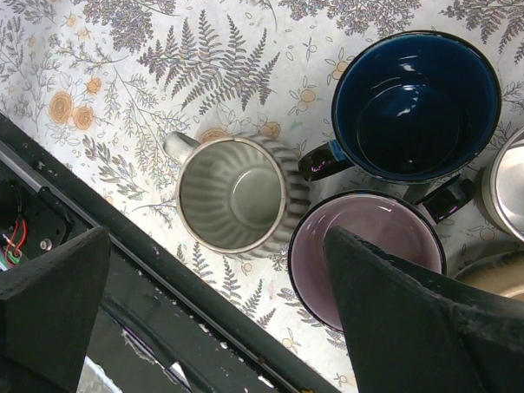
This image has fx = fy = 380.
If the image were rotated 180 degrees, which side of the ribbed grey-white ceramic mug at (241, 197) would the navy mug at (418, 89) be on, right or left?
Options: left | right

left

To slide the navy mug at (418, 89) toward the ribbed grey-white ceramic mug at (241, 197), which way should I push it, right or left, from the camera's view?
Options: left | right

left

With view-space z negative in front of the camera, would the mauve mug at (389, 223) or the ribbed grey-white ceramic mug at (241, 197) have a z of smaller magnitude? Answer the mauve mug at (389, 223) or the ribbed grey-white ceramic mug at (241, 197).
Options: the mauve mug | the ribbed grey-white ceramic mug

the mauve mug

